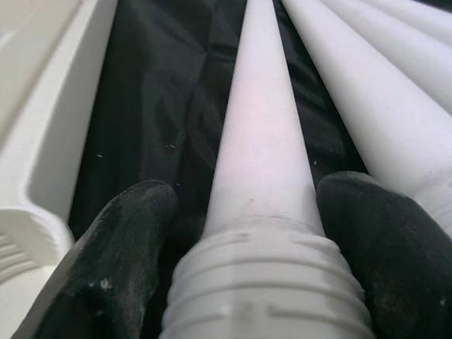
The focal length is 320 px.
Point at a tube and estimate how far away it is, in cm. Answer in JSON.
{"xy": [414, 148], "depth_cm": 10.7}
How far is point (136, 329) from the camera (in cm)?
6.3
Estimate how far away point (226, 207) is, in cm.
9.3
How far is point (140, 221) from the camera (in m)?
0.071
